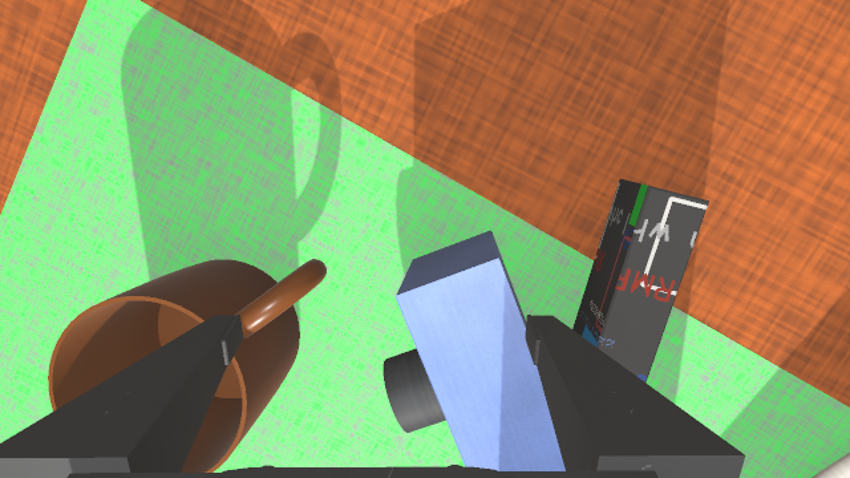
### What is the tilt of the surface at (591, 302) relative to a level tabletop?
90 degrees

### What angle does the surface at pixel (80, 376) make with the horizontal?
90 degrees

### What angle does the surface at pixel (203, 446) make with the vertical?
0 degrees

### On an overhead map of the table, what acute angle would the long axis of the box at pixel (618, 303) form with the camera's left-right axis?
76 degrees

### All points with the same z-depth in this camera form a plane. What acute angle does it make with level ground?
11 degrees

